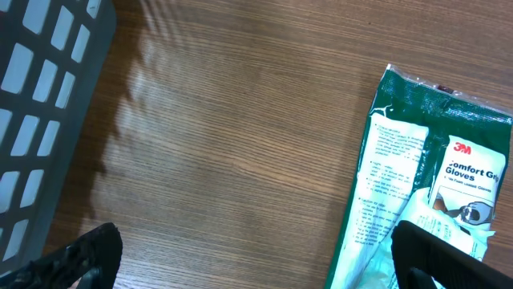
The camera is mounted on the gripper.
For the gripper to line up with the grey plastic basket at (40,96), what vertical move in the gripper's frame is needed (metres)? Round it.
up 0.03 m
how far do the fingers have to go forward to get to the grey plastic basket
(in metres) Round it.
roughly 0.09 m
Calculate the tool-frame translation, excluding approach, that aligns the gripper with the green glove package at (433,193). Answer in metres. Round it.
right 0.16 m; down 0.07 m
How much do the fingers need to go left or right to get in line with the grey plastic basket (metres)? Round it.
left 0.14 m
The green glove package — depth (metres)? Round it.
roughly 0.23 m
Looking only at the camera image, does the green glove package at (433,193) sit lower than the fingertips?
no
